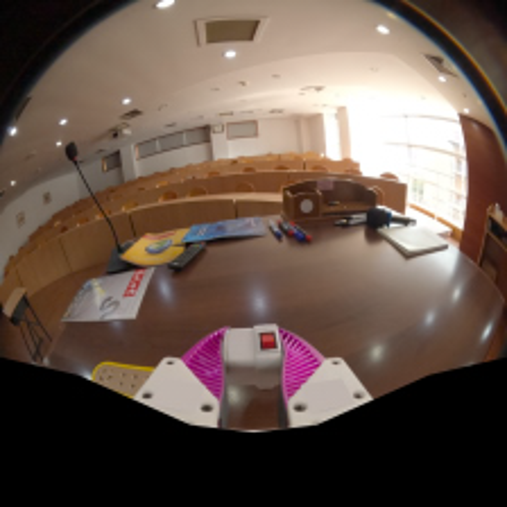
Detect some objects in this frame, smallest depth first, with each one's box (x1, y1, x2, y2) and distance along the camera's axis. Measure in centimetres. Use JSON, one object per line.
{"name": "white magazine", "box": [61, 267, 154, 321], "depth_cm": 40.3}
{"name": "white notebook", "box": [378, 226, 448, 256], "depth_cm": 47.9}
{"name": "black microphone", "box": [66, 143, 136, 274], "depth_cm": 51.9}
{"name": "black remote control", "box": [167, 242, 206, 272], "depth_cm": 54.1}
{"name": "black microphone", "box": [367, 208, 416, 229], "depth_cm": 60.3}
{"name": "yellow book", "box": [120, 229, 190, 267], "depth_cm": 61.6}
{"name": "blue magazine", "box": [181, 217, 267, 242], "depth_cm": 71.0}
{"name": "wooden desk organizer", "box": [283, 177, 378, 222], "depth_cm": 78.8}

